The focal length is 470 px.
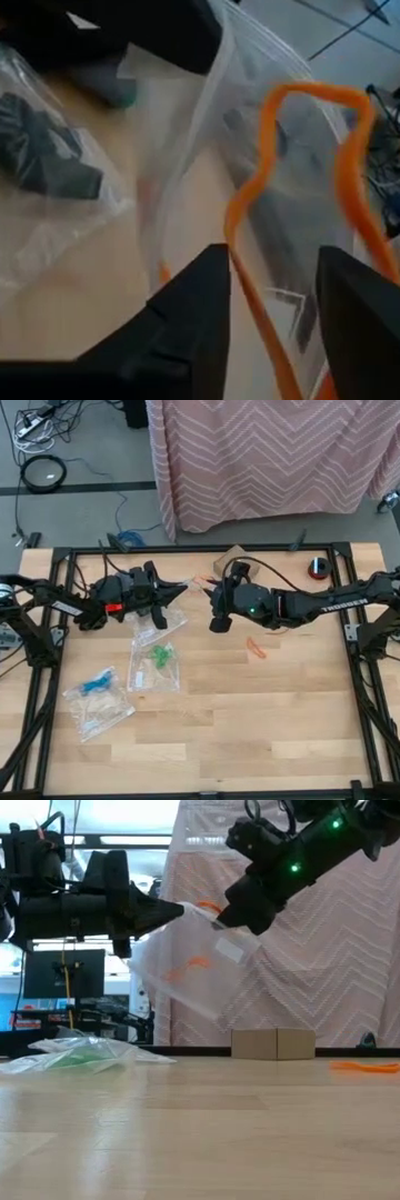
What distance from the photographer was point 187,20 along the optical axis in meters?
0.117

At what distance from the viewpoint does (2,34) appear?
1.203ft

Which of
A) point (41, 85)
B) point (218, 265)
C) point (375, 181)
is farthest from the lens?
point (375, 181)

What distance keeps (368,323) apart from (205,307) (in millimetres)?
25

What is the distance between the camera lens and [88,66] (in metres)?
0.389

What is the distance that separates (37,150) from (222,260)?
248 millimetres

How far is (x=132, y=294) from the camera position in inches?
12.63

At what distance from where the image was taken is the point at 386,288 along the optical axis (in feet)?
0.262

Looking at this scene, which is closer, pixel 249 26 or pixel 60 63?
pixel 249 26

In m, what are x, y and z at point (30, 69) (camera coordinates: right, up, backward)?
(-0.127, 0.098, -0.359)

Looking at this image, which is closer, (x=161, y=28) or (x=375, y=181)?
(x=161, y=28)

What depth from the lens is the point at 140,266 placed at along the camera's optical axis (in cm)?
33.8

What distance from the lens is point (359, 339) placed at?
0.076 m

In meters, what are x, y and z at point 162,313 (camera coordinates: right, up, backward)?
(-0.006, -0.017, -0.073)

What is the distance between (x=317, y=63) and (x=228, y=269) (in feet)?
9.272

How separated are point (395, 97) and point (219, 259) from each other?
3.006m

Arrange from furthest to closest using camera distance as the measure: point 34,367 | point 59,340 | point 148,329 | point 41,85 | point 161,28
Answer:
point 41,85 > point 59,340 > point 161,28 > point 148,329 > point 34,367

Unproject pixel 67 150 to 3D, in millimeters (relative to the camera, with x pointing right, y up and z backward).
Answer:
(-89, 33, -324)

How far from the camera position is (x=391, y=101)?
8.854 ft

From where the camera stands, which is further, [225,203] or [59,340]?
[225,203]

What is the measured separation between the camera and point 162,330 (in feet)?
0.222

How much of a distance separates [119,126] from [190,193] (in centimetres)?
8.3

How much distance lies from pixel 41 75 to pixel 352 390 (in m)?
0.358
